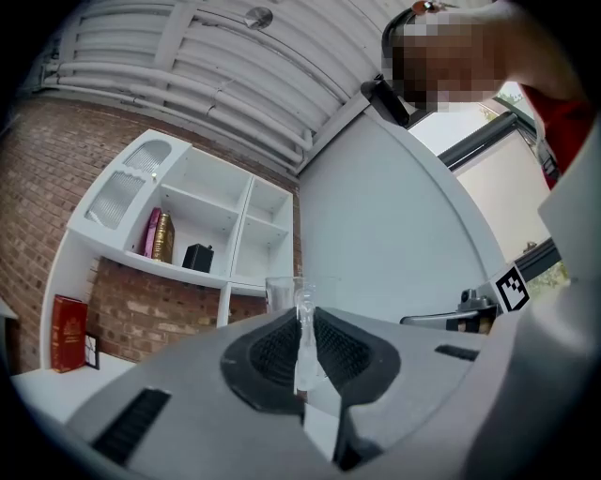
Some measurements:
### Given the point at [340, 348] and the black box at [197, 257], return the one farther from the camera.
The black box at [197, 257]

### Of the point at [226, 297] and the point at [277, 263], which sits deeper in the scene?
The point at [277, 263]

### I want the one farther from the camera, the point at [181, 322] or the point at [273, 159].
The point at [273, 159]

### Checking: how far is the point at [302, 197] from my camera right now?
1525 mm

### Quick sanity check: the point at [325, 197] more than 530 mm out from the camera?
Yes

